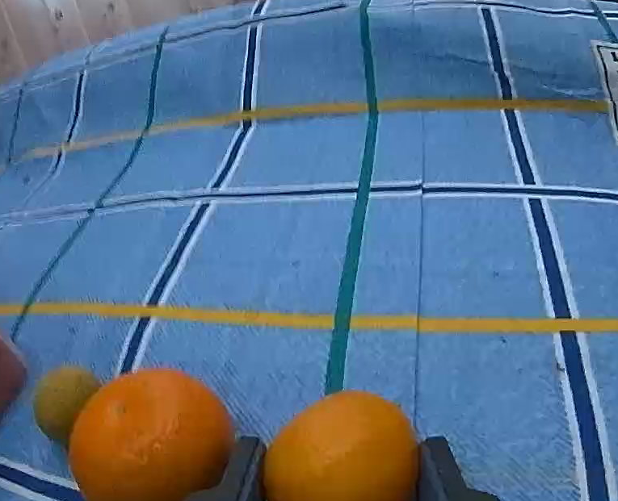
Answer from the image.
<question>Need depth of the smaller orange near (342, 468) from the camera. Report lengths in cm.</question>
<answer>9.8 centimeters.</answer>
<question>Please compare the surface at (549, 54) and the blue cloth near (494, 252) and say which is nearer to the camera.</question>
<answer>The blue cloth near (494, 252).</answer>
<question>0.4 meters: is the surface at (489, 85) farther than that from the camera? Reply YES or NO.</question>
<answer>NO.</answer>
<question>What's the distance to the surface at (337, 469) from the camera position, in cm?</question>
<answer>9.8 centimeters.</answer>
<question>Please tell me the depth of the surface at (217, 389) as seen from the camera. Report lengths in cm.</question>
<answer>15.5 centimeters.</answer>
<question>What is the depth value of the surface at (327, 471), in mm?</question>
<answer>98 millimeters.</answer>
